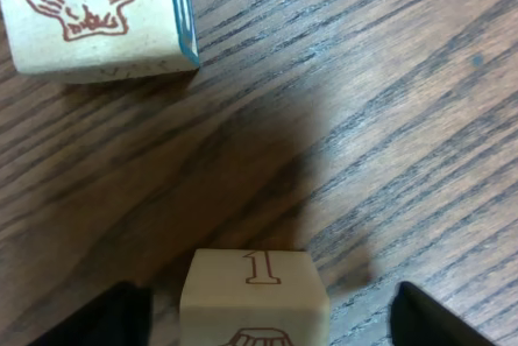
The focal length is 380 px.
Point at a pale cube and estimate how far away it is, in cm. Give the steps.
Position in the image: (256, 302)
Edge pixels: (181, 313), (328, 313)
Apparent size = 328 - 181 = 147 px
Physical size ≈ 3.0 cm
Depth = focal length × physical size / apparent size = 380 × 3.0 / 147 = 7.8 cm
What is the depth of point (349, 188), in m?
0.103
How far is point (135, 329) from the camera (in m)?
0.092
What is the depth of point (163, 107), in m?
0.098
